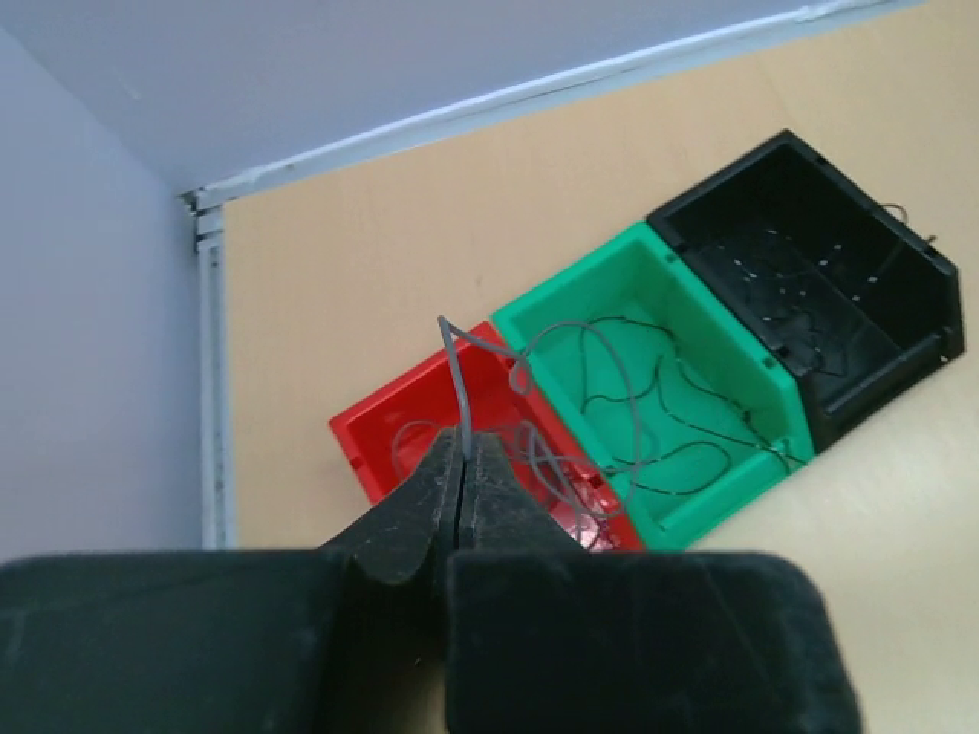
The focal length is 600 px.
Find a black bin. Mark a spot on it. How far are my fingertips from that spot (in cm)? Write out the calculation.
Where the fingertips would meet: pixel (470, 440), depth ≈ 14.9 cm
Black bin: pixel (848, 297), depth ≈ 42.6 cm
Ahead = object depth − fingertip depth = 42.6 − 14.9 = 27.7 cm
Right of the fingertips ≈ 26.0 cm
Down from the fingertips ≈ -7.2 cm
Distance = √(ahead² + right² + down²) = √(27.7² + 26.0² + (-7.2)²) = 38.7 cm
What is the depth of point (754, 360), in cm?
34.6
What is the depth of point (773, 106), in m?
0.50
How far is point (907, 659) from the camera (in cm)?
34.7
